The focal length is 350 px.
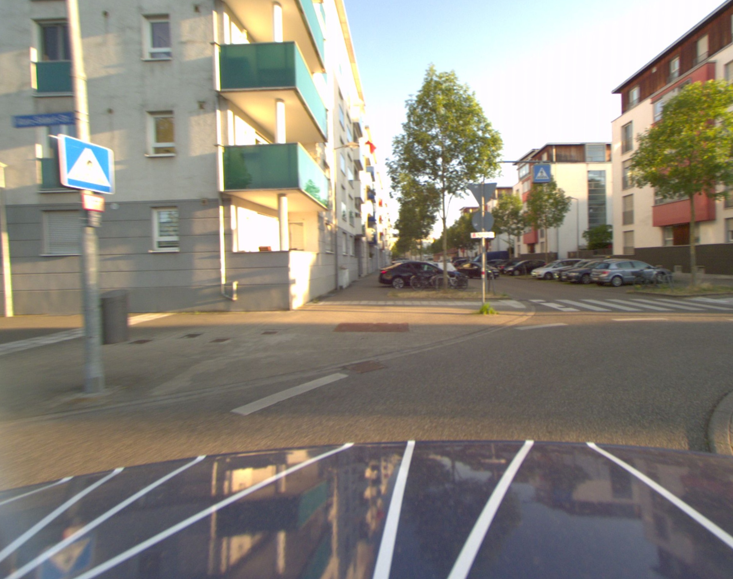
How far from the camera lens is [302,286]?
12028 mm

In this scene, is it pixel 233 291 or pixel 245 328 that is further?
pixel 233 291

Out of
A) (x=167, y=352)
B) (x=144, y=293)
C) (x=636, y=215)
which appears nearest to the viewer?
(x=167, y=352)

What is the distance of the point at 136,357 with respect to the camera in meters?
7.17

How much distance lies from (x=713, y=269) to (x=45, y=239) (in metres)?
29.7

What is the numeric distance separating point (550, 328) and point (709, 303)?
8584 millimetres

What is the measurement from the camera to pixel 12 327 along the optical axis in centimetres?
1070

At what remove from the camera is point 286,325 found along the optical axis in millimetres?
9263

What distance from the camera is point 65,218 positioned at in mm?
11607

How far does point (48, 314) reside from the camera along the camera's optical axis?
11.9 m

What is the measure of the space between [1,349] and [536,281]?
26.4 m

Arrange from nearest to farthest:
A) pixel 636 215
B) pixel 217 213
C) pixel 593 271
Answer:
pixel 217 213, pixel 593 271, pixel 636 215

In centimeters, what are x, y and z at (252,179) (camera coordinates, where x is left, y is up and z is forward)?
(307, 305, 998)

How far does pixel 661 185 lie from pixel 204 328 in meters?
17.3

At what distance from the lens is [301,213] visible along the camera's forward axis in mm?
13943

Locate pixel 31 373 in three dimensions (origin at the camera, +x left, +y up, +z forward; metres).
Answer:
(5.24, -1.30, 6.43)

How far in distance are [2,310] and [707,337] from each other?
1895 cm

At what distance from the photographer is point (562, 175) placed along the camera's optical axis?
3761cm

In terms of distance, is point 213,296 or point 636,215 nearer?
point 213,296

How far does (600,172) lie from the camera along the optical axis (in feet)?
126

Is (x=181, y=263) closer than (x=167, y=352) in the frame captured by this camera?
No

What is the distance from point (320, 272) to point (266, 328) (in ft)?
19.2

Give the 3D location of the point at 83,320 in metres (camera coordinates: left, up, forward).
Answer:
(7.96, -0.84, 11.26)
